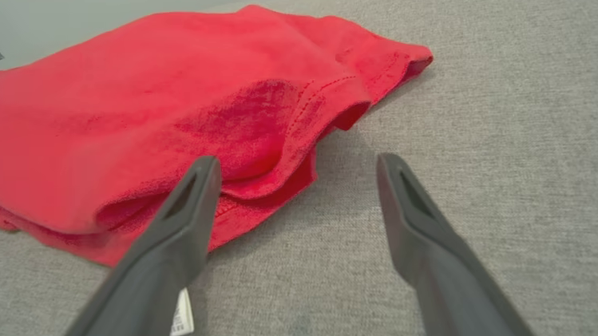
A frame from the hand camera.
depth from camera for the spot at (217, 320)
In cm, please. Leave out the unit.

16.1

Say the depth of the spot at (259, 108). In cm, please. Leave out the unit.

16.5

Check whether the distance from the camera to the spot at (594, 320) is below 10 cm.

No.

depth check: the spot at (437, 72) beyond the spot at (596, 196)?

Yes.

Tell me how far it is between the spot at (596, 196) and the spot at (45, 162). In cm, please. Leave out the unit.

26.5

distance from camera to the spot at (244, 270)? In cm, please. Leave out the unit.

17.1

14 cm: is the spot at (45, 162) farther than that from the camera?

Yes.

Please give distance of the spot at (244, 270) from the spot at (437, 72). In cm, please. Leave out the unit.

14.8

